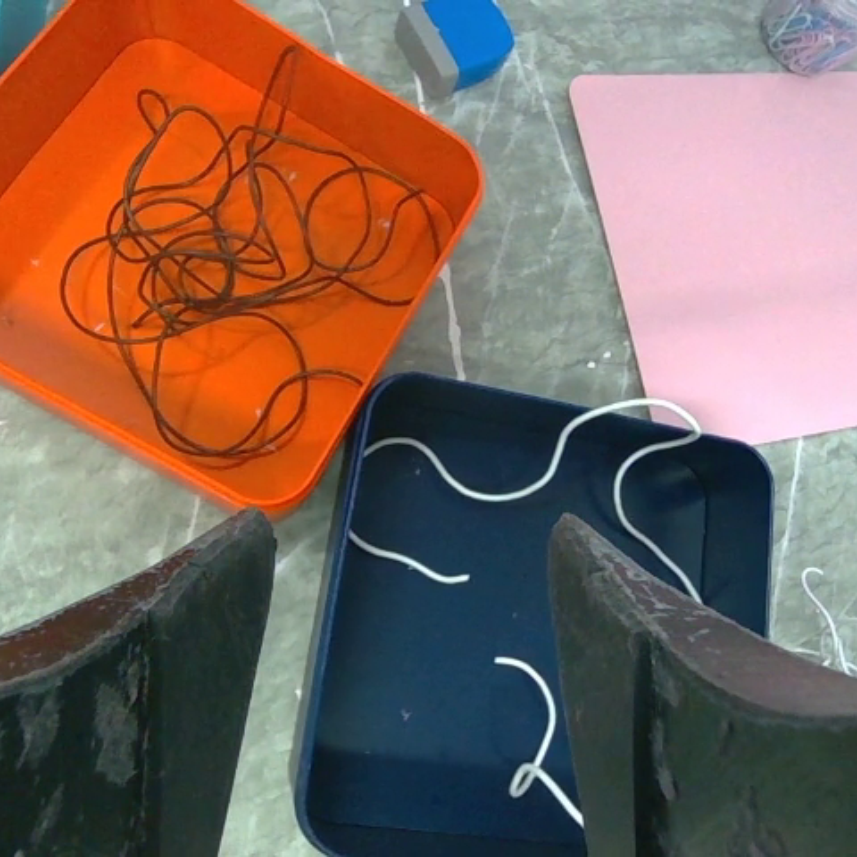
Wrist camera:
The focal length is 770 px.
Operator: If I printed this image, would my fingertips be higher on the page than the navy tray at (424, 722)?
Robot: Yes.
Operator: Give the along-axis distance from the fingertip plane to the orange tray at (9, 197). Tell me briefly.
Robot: 212 mm along the approach axis.
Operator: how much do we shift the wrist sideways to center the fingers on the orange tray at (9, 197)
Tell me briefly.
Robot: Close to 187 mm to the left.
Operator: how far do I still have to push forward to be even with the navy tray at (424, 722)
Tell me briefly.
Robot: 34 mm along the approach axis.
